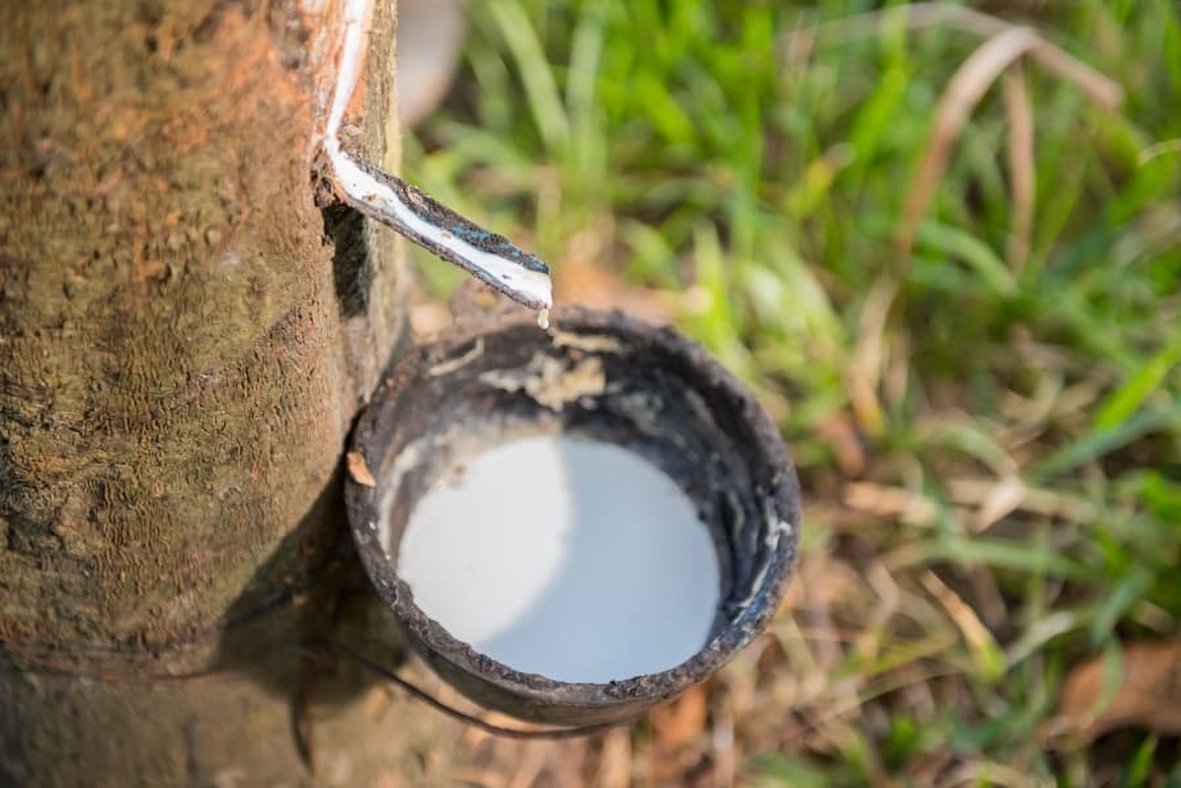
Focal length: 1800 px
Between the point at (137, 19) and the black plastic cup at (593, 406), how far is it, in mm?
228 millimetres
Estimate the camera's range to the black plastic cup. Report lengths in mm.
581 millimetres
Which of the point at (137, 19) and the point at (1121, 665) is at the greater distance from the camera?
The point at (1121, 665)
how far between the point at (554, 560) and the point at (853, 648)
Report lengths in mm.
194 millimetres
